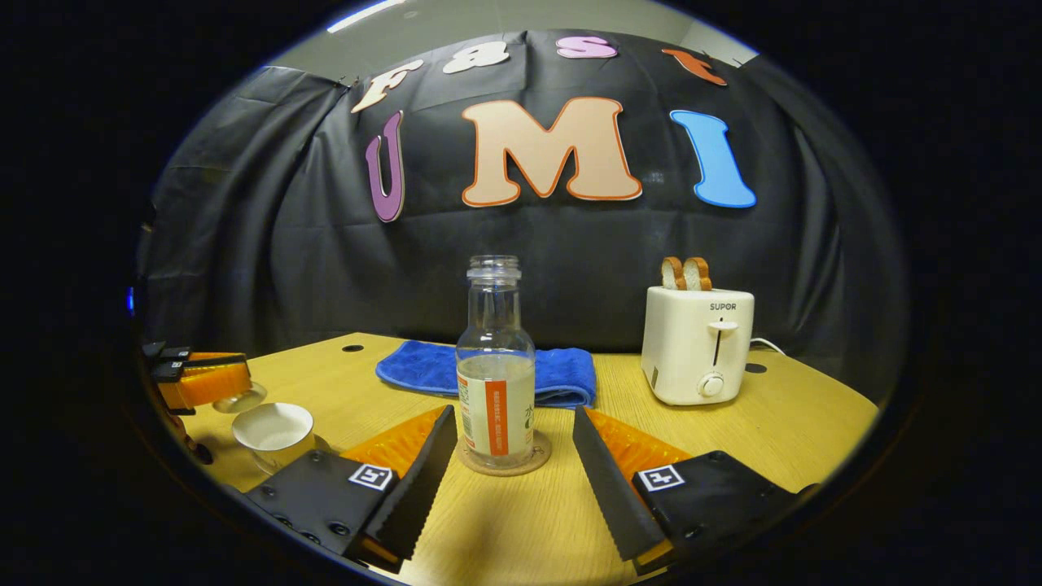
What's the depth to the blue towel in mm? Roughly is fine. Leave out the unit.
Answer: 364
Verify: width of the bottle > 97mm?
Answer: No
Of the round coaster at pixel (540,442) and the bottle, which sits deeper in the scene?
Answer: round coaster
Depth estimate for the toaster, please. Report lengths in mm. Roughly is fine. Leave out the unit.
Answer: 235
